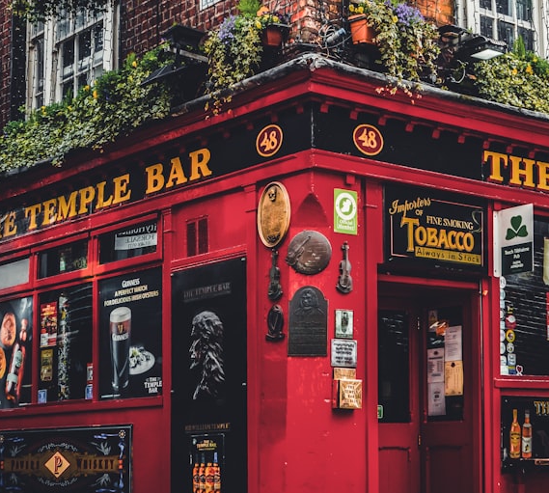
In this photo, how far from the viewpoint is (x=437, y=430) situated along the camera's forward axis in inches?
436

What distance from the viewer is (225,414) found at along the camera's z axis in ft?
33.9

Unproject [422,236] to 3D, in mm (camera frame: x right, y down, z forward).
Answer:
(1372, -90, 10449)

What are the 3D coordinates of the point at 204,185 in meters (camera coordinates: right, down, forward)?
(-0.68, -0.59, 10.91)

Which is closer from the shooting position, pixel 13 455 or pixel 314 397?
pixel 314 397

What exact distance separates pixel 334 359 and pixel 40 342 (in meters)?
4.81

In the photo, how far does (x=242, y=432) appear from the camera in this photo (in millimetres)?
10138

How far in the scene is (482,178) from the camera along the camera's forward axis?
11016mm

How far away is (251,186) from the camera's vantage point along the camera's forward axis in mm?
10299

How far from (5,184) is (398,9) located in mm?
5882

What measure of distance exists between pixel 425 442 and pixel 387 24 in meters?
4.11

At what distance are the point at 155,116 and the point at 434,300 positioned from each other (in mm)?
3337

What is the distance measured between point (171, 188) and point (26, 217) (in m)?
3.06

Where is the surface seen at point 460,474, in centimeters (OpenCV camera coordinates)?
(179, 219, 1083)

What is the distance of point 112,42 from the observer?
13144 millimetres

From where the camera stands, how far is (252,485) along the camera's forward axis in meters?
9.90

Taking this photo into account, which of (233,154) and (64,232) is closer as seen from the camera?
(233,154)

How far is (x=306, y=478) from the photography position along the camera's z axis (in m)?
9.55

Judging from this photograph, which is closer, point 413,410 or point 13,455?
point 413,410

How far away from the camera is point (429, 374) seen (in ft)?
37.2

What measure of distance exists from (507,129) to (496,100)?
32 centimetres
